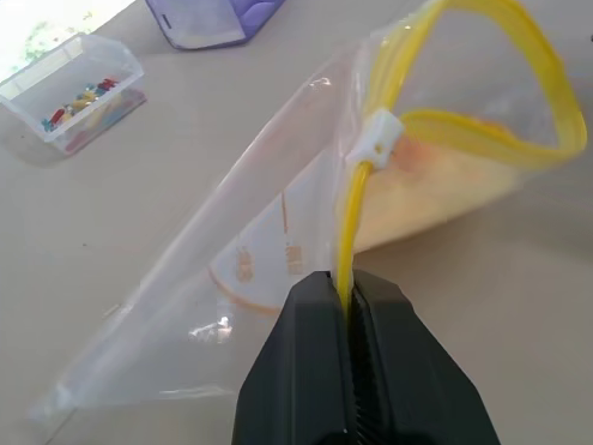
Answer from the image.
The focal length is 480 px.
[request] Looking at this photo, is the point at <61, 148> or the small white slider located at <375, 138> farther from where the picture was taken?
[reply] the point at <61, 148>
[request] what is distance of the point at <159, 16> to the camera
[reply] about 43.3 centimeters
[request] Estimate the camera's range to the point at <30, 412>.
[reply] about 21.6 centimeters
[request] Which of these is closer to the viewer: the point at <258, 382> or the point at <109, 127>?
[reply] the point at <258, 382>
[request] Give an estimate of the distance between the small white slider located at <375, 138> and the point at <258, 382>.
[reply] about 4.9 centimeters
